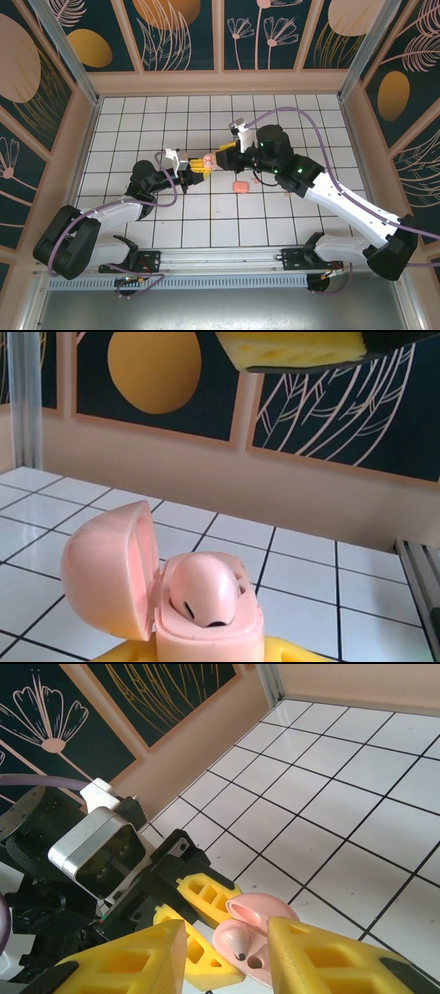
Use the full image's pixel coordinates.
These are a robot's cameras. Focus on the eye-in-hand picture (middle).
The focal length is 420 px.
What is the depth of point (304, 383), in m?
0.682
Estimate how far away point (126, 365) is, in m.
0.755
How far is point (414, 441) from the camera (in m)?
0.662
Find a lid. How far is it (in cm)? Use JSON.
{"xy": [111, 571], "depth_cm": 7.2}
